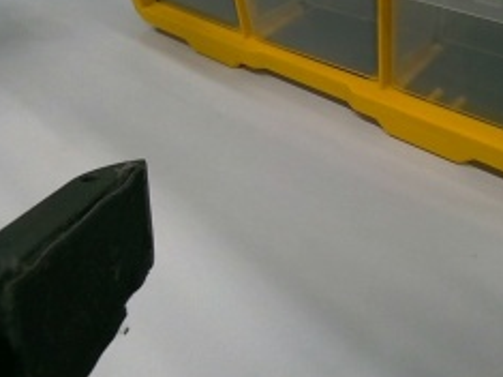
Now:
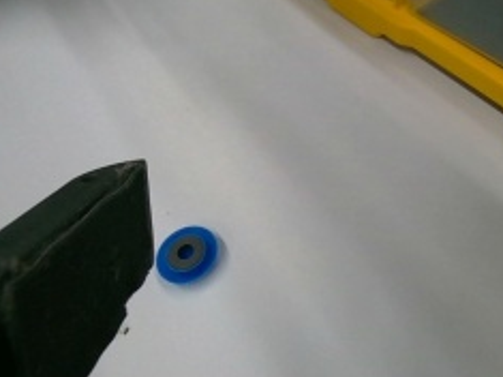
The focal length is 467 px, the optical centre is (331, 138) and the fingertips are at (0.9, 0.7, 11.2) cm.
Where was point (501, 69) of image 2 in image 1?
[333, 68]
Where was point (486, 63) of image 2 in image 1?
[321, 66]
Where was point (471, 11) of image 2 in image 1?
[309, 32]
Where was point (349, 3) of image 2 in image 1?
[208, 42]
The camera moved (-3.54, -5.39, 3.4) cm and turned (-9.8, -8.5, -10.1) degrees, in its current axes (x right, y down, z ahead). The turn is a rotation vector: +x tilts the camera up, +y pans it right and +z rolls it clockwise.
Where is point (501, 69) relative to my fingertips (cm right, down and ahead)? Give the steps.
Match in image 1: (333, 68)
Lens distortion: small
Corrected for the turn = (333, 68) rotated by (9.8, 8.5, 10.1) degrees = (425, -10)
Disparity in y = -10 - 69 = -79 px
Pixels from centre = -10 - 138 = -148 px
Depth = (focal length * move down - pixels from centre * move ahead) / disparity = (467 * (-5.39) - (-148) * 3.4) / (-79) = (-2517.13 - (-503.2)) / (-79) = -2013.93 / (-79) = 25.5 cm
Right of the camera = (x - centre x) * depth / focal length = (501 - 331) * 25.5 / 467 = 9.3 cm
Down from the camera = (y - centre y) * depth / focal length = (69 - 138) * 25.5 / 467 = -3.8 cm
From the fingertips = (right, down, depth) - fingertips = (9.3, -3.8, 25.5) - (0.9, 0.7, 11.2) = (8.4, -4.5, 14.3) cm
Would closing now pinch that exact spot? no
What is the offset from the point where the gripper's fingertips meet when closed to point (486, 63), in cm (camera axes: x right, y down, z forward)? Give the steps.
Match in image 1: (321, 66)
Lens distortion: small
Corrected for the turn = (321, 66) rotated by (9.8, 8.5, 10.1) degrees = (412, -14)
Disparity in y = -14 - 63 = -77 px
Pixels from centre = -14 - 138 = -152 px
Depth = (focal length * move down - pixels from centre * move ahead) / disparity = (467 * (-5.39) - (-152) * 3.4) / (-77) = (-2517.13 - (-516.8)) / (-77) = -2000.33 / (-77) = 26.0 cm
Right of the camera = (x - centre x) * depth / focal length = (486 - 331) * 26.0 / 467 = 8.6 cm
Down from the camera = (y - centre y) * depth / focal length = (63 - 138) * 26.0 / 467 = -4.2 cm
From the fingertips = (right, down, depth) - fingertips = (8.6, -4.2, 26.0) - (0.9, 0.7, 11.2) = (7.7, -4.9, 14.8) cm
Would closing now pinch that exact spot? no
